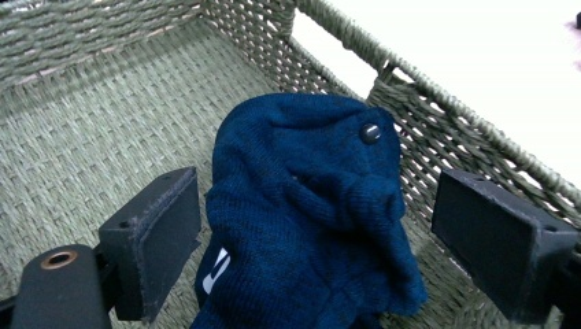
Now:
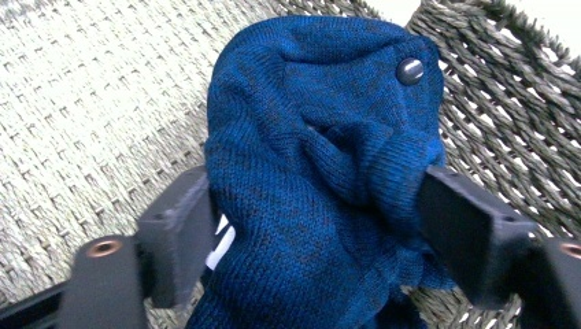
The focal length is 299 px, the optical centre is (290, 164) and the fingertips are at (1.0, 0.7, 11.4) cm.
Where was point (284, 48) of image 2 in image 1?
[272, 117]
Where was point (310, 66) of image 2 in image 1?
[293, 130]
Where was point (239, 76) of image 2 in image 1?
[236, 139]
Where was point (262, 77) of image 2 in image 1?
[254, 139]
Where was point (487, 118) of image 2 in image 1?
[438, 169]
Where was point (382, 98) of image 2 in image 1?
[350, 154]
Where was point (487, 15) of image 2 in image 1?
[418, 93]
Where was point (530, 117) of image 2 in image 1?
[465, 167]
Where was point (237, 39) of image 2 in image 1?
[236, 111]
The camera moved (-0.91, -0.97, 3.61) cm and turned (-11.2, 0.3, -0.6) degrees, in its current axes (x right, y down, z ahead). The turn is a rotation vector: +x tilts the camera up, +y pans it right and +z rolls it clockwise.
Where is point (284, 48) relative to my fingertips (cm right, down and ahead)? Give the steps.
Match in image 1: (272, 117)
Lens distortion: small
With the camera's turn undone = (272, 117) rotated by (11.2, -0.3, 0.6) degrees = (270, 54)
Parallax in x = 270 - 284 = -14 px
Pixels from centre = 270 - 290 = -20 px
Depth = (focal length × move right - pixels from centre × move ahead) / parallax = (299 × (-0.91) - (-20) × 3.61) / (-14) = (-272.09 - (-72.2)) / (-14) = -199.89 / (-14) = 14.3 cm
Right of the camera = (x - centre x) × depth / focal length = (284 - 290) × 14.3 / 299 = -0.3 cm
Down from the camera = (y - centre y) × depth / focal length = (48 - 164) × 14.3 / 299 = -5.5 cm
Offset = (right, down, depth) - fingertips = (-0.3, -5.5, 14.3) - (1.0, 0.7, 11.4) = (-1.3, -6.2, 2.9) cm
Would closing now pinch that exact spot? no
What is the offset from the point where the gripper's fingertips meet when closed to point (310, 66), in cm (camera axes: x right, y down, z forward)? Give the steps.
Match in image 1: (293, 130)
Lens distortion: small
With the camera's turn undone = (293, 130) rotated by (11.2, -0.3, 0.6) degrees = (292, 69)
Parallax in x = 292 - 310 = -18 px
Pixels from centre = 292 - 290 = 2 px
Depth = (focal length × move right - pixels from centre × move ahead) / parallax = (299 × (-0.91) - 2 × 3.61) / (-18) = (-272.09 - 7.22) / (-18) = -279.31 / (-18) = 15.5 cm
Right of the camera = (x - centre x) × depth / focal length = (310 - 290) × 15.5 / 299 = 1.0 cm
Down from the camera = (y - centre y) × depth / focal length = (66 - 164) × 15.5 / 299 = -5.1 cm
Offset = (right, down, depth) - fingertips = (1.0, -5.1, 15.5) - (1.0, 0.7, 11.4) = (0.0, -5.8, 4.1) cm
Would closing now pinch that exact spot? no
